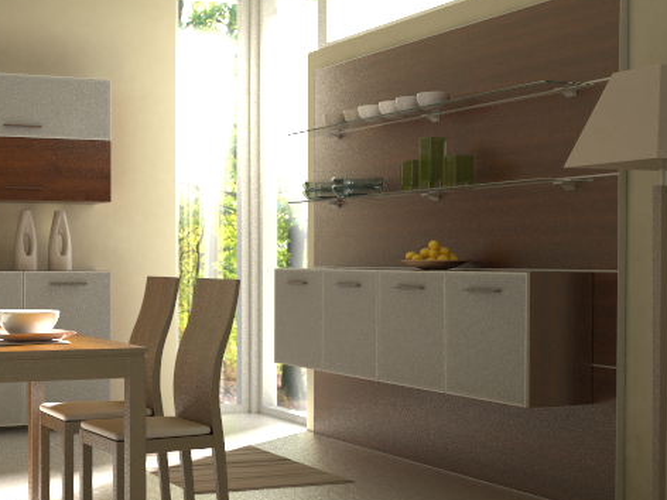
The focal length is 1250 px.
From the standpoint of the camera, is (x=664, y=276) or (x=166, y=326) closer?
(x=664, y=276)

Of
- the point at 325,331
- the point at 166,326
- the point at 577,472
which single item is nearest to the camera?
the point at 166,326

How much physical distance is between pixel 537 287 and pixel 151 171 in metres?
3.77

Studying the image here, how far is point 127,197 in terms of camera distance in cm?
836

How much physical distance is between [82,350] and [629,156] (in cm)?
203

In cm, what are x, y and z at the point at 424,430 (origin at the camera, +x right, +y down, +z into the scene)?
(48, 95, 668)

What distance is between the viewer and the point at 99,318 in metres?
7.91

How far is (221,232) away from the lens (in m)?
8.81

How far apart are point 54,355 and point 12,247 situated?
13.4 ft

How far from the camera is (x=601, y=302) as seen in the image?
5.47 metres

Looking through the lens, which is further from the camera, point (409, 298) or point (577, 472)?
point (409, 298)

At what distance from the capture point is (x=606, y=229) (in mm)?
5439

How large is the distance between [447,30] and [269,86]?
241 centimetres

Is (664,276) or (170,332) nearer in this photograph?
(664,276)

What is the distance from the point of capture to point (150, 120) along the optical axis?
27.7 feet

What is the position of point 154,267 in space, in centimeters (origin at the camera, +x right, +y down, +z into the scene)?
(-121, 12, 845)

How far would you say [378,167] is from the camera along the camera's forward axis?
713 cm

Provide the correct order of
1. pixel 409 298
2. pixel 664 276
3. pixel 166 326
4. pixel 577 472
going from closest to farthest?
pixel 664 276, pixel 166 326, pixel 577 472, pixel 409 298

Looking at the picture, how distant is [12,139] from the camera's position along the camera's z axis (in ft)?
25.1

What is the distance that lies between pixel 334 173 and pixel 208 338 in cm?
301

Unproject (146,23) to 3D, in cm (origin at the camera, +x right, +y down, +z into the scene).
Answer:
(-126, -153, 843)

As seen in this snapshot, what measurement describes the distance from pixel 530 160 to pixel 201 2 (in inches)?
143

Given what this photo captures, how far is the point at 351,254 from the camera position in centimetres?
739
